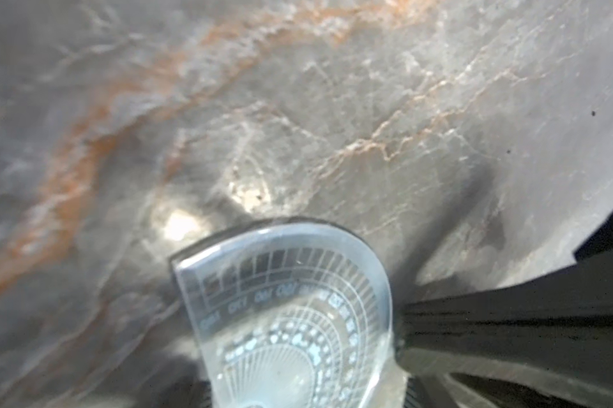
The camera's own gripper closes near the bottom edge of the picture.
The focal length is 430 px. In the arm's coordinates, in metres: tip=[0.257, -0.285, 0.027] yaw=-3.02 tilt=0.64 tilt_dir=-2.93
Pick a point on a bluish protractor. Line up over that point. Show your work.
Bluish protractor: at (281, 361)
Spot straight below the gripper: (262, 355)
Gap right in the picture ≈ 0.006 m
Gap up in the picture ≈ -0.005 m
Picture right, in the arm's axes = (cos(yaw), sin(yaw)) = (cos(-3.02), sin(-3.02)) = (-0.993, -0.121)
Picture up, in the arm's axes = (-sin(yaw), cos(yaw)) = (0.121, -0.993)
Move = gap right · picture right + gap up · picture up = 0.006 · (-0.993, -0.121) + (-0.005) · (0.121, -0.993) = (-0.007, 0.004) m
Goal = tip + move = (0.257, -0.285) + (-0.007, 0.004) = (0.250, -0.281) m
Distance to move = √((-0.007)² + 0.004²) = 0.008 m
Lined up to begin with (within 0.02 m)? 0.008 < 0.02, so yes
